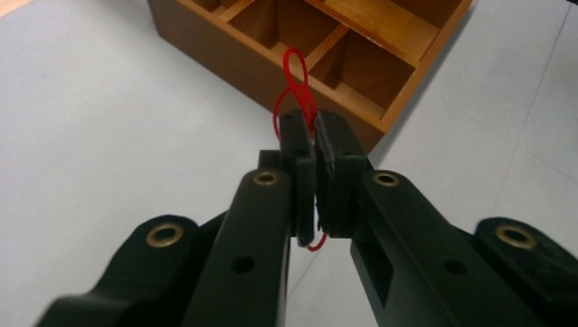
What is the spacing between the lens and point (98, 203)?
18.2 cm

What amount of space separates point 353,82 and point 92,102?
0.197m

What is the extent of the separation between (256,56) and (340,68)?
77mm

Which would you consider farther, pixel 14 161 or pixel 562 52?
pixel 562 52

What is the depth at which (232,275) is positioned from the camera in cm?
5.1

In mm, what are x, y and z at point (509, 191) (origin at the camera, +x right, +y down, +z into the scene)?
(171, 22, 229)

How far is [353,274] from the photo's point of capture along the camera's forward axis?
18.5cm

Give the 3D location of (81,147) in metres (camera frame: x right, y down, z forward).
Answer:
(-0.139, -0.011, 0.196)

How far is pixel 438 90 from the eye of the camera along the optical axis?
26.3cm

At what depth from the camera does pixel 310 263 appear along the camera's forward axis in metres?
0.184

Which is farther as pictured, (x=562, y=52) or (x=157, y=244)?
(x=562, y=52)

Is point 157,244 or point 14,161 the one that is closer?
point 157,244

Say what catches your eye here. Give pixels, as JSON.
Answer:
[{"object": "wooden compartment box", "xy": [355, 96]}]

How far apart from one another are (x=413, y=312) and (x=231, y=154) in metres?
0.169

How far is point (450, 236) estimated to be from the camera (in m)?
0.060

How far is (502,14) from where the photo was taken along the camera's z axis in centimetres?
32.4

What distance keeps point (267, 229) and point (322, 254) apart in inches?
5.31

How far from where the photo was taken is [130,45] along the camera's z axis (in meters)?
0.237
